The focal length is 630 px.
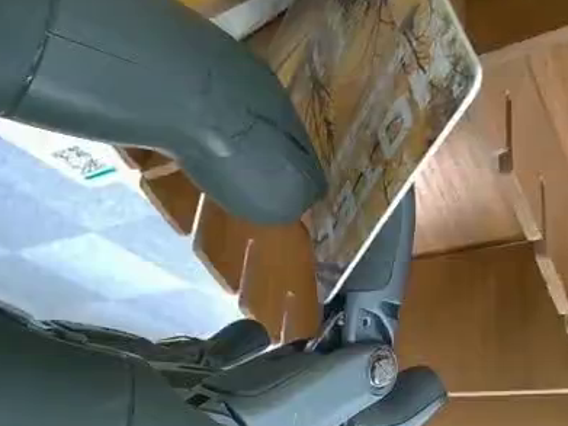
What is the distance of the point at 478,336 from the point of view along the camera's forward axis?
21.4 cm

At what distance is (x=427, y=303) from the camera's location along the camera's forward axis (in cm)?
23.3

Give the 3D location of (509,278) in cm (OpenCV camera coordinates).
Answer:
(8.1, 2.3, 21.9)

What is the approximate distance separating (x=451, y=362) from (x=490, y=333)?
0.67 inches

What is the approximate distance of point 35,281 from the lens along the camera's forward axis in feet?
9.72

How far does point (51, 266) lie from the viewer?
2.78 m

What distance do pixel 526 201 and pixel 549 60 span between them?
0.166 feet

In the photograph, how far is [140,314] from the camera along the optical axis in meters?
3.19

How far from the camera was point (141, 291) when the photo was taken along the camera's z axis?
2.89 meters

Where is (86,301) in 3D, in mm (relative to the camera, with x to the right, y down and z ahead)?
(-957, 434, 3148)

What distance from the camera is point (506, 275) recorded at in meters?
0.22

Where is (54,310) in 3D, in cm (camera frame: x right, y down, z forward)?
(-118.1, 50.6, 335.1)

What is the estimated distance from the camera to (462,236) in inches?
9.06

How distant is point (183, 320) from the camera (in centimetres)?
318.6
